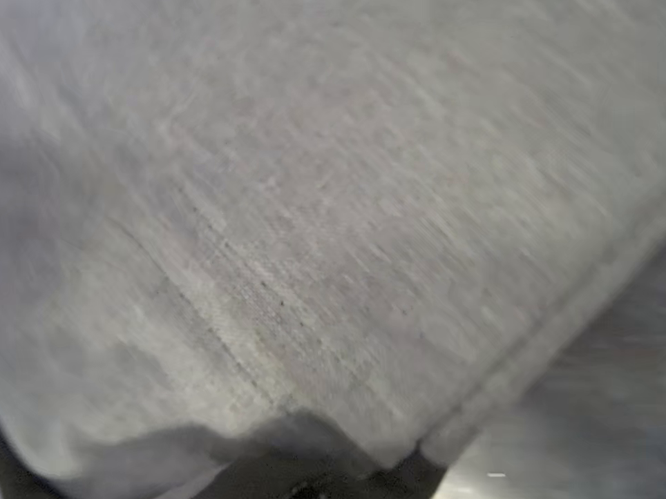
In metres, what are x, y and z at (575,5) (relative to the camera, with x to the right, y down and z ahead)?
(0.046, -0.043, 0.097)

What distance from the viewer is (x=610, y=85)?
0.098 m

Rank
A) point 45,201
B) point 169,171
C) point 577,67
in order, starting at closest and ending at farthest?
point 577,67, point 169,171, point 45,201

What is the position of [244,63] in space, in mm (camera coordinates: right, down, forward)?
(-22, -42, 117)

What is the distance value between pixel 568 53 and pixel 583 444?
9.0 cm

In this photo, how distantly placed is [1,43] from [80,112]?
5.5cm

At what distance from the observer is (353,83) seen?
0.106m

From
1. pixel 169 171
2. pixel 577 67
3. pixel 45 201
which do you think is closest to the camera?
pixel 577 67

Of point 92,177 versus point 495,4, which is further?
point 92,177

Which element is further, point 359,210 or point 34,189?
point 34,189

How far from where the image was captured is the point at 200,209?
11.7 centimetres

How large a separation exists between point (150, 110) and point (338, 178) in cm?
5.9

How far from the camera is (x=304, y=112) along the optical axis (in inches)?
4.30

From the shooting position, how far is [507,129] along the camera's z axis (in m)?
0.099

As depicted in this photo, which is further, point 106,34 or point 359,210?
point 106,34

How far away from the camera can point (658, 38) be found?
96mm

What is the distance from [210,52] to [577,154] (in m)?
0.089

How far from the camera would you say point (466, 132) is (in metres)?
0.100

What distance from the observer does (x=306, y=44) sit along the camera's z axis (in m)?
0.111

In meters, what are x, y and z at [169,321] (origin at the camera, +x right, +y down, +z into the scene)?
(-0.043, 0.018, 0.119)

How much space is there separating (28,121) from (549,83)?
0.507 ft

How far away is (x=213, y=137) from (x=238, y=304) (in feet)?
0.130

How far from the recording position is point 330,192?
10.6 cm
